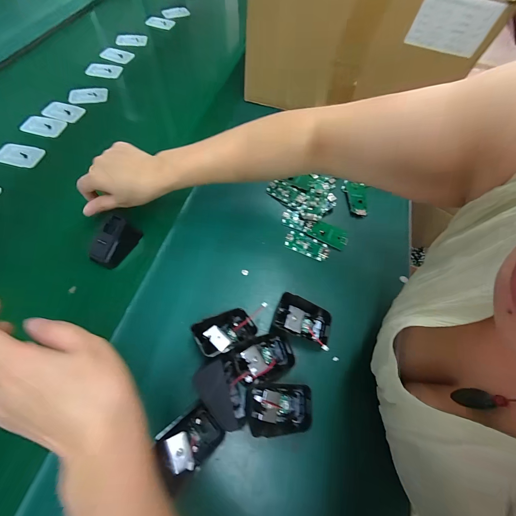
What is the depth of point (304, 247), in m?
0.375
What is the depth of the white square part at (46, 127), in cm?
46.7
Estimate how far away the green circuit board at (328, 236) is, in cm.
38.5
